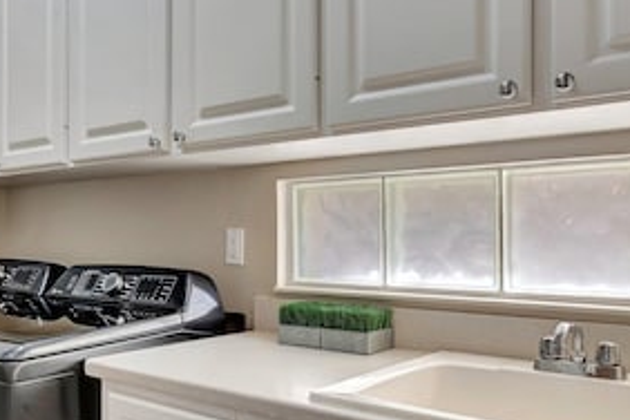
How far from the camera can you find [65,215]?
8.47 ft

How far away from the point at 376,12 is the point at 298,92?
0.24 metres

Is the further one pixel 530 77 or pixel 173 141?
pixel 173 141

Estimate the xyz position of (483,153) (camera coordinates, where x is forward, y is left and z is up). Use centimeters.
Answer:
(161, -40, 13)

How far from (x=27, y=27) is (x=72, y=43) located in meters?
0.28

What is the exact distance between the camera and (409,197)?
1.79 meters

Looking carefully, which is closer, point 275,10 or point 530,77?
point 530,77

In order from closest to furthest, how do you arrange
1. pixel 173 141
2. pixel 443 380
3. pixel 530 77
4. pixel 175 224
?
1. pixel 530 77
2. pixel 443 380
3. pixel 173 141
4. pixel 175 224

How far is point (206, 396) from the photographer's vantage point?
4.00 ft

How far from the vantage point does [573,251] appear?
5.05ft

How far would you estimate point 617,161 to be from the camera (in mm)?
1472

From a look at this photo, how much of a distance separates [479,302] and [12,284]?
6.00ft

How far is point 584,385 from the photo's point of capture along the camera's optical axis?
1309 millimetres

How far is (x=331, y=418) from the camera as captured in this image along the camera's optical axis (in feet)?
3.49

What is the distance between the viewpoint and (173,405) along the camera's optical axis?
50.5 inches

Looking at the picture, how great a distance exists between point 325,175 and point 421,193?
10.9 inches

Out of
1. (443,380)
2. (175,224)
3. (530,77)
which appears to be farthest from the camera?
(175,224)

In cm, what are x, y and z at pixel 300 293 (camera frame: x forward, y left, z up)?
(191, 5, -25)

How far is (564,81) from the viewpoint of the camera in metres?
1.17

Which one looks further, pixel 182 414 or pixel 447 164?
pixel 447 164

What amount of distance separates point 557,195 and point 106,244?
1621 mm

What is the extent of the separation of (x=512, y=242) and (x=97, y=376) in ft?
3.40

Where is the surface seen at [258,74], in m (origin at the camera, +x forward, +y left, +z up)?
(1.54, 0.14, 0.32)
